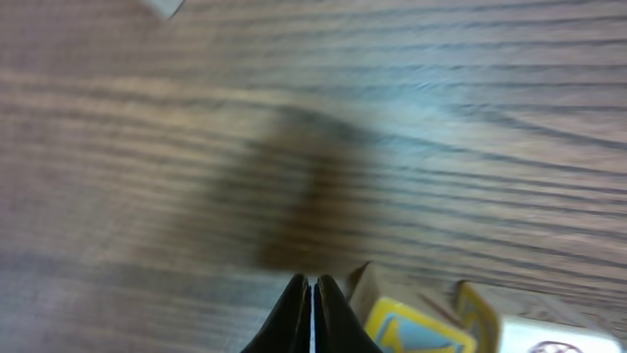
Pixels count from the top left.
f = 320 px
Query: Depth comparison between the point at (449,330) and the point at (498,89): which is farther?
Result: The point at (498,89).
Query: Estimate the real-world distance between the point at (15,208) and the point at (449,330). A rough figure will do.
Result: 17 centimetres.
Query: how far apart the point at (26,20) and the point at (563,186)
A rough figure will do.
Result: 21 centimetres.
